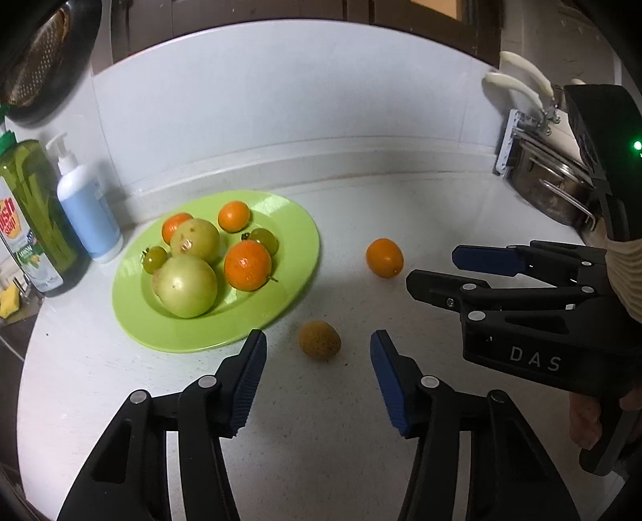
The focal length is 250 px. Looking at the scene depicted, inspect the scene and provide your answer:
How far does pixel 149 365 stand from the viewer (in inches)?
6.05

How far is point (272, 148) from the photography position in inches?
12.11

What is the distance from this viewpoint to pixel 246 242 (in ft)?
0.615

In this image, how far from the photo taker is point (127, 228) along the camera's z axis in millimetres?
291

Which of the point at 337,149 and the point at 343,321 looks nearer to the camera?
the point at 343,321

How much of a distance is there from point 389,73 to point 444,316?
13.16 inches

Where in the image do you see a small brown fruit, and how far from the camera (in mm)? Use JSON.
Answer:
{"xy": [319, 341], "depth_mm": 152}

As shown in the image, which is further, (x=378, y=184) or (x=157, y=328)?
(x=378, y=184)

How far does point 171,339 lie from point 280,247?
129 mm

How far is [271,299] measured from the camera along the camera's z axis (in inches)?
7.15

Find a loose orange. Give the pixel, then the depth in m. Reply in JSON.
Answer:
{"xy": [384, 257], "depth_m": 0.200}

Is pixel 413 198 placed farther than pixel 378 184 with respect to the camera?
No

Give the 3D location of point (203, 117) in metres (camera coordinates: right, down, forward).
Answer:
(-0.147, -0.199, 0.246)

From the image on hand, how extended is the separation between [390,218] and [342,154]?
0.128m

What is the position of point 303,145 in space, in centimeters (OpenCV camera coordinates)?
(-2.0, -18.0, 31.6)

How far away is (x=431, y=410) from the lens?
2.46 inches

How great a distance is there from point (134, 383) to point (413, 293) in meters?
0.217

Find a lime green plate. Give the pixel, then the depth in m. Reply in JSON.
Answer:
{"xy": [293, 225], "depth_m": 0.245}

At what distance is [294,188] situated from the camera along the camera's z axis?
1.098 ft

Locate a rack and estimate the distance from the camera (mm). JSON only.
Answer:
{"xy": [506, 142], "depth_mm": 349}

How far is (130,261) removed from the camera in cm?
21.3
